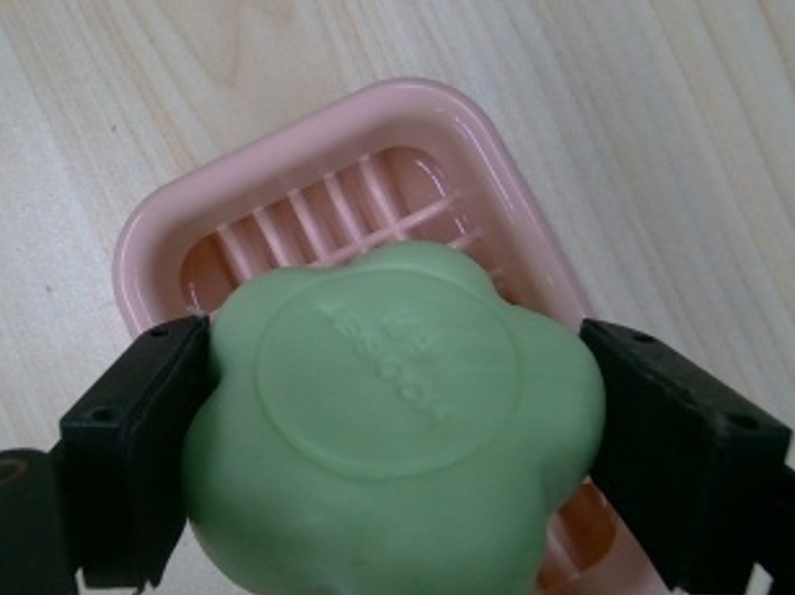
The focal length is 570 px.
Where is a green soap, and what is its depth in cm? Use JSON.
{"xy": [392, 446], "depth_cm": 6.9}
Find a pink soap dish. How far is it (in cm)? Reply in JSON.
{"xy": [387, 172], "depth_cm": 13.3}
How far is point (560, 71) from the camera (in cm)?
14.5
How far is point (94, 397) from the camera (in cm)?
6.9
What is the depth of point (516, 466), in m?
0.069
